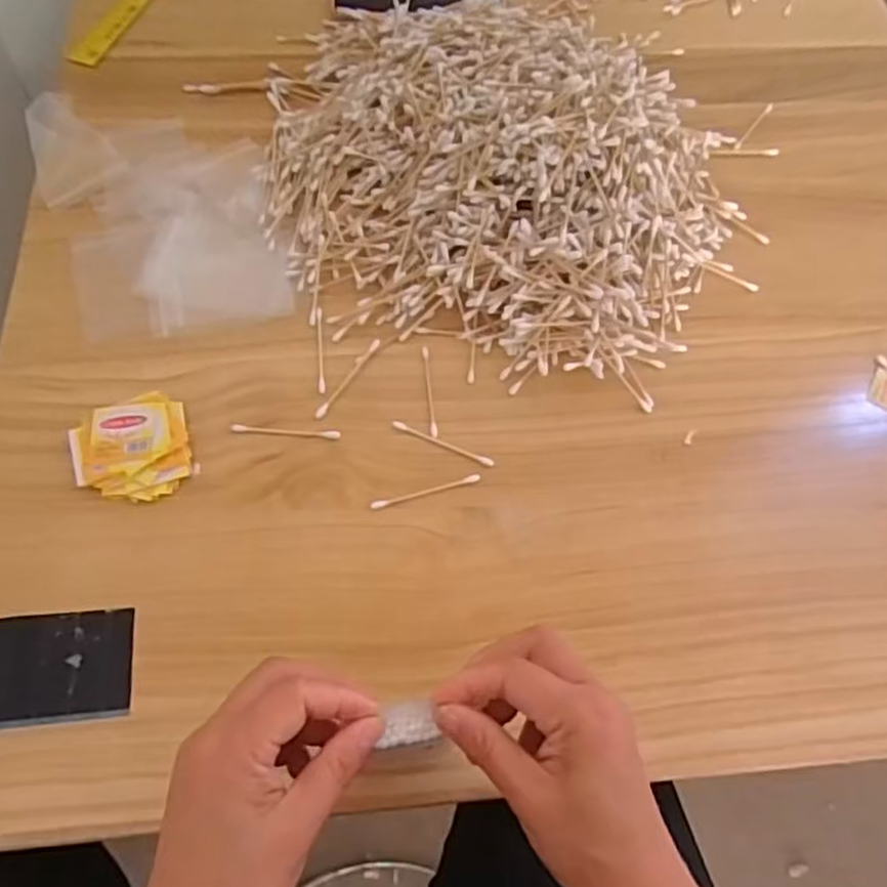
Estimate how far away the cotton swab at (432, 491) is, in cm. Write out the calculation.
Edges: (369, 507), (481, 477)
Real span ≈ 7.4 cm
Span in pixels = √((481 - 369)² + (507 - 477)²) = 116 px
Focal length ≈ 730 px
Distance = focal length × real span / span in pixels = 730 × 7.4 / 116 = 46.6 cm
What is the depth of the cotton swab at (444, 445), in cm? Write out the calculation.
Edges: (391, 422), (494, 465)
Real span ≈ 7.3 cm
Span in pixels = √((494 - 391)² + (465 - 422)²) = 112 px
Distance = focal length × real span / span in pixels = 730 × 7.3 / 112 = 47.6 cm
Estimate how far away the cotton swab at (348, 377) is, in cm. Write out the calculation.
Edges: (379, 339), (316, 418)
Real span ≈ 6.9 cm
Span in pixels = √((379 - 316)² + (418 - 339)²) = 101 px
Distance = focal length × real span / span in pixels = 730 × 6.9 / 101 = 49.9 cm
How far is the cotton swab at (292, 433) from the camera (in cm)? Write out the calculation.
Edges: (230, 429), (340, 435)
Real span ≈ 7.3 cm
Span in pixels = √((340 - 230)² + (435 - 429)²) = 110 px
Distance = focal length × real span / span in pixels = 730 × 7.3 / 110 = 48.4 cm
